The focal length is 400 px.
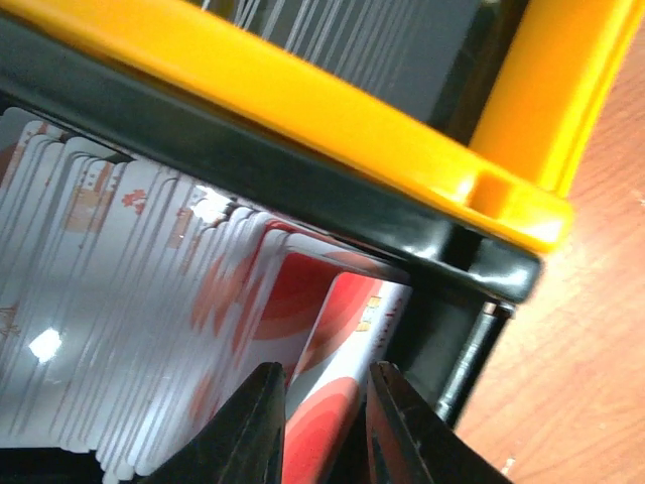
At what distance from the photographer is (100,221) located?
10.4cm

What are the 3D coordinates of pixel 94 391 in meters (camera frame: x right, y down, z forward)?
(-0.064, 0.042, 0.111)

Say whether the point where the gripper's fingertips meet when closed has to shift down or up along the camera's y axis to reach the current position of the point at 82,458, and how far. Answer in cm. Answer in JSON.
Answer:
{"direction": "down", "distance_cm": 2.8}

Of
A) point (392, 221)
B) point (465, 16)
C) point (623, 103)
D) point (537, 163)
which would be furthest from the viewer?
point (623, 103)

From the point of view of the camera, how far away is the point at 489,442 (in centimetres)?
17.1

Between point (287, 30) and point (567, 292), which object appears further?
point (567, 292)

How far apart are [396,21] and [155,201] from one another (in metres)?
0.089

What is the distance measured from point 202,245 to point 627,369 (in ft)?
0.650

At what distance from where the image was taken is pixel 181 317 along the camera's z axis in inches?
4.41

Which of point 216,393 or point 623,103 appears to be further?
point 623,103

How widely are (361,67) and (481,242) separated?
0.075 metres

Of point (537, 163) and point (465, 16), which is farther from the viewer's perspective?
point (465, 16)

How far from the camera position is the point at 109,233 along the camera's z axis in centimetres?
10.5

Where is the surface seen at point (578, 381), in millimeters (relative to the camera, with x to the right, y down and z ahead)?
(117, 63, 176)

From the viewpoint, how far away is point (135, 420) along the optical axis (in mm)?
115

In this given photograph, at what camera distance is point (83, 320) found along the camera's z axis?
0.108 metres

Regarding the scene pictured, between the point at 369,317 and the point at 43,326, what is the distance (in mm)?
89

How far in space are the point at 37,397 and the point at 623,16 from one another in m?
0.190

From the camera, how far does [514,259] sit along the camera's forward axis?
68 millimetres

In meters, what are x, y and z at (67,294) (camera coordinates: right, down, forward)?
(-0.068, 0.014, 0.106)

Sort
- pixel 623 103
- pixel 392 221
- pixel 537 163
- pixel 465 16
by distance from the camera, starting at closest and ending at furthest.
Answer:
pixel 392 221 → pixel 537 163 → pixel 465 16 → pixel 623 103

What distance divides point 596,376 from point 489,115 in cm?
13.5

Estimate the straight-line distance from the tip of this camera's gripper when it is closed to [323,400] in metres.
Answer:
0.021

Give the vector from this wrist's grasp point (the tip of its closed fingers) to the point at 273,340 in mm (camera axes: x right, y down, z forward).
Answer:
(-14, -8, 13)

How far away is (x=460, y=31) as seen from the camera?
0.424ft

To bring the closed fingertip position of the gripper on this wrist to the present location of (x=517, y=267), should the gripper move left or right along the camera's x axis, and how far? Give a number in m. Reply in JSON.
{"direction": "right", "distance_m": 0.033}

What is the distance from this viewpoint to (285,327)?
0.107 m
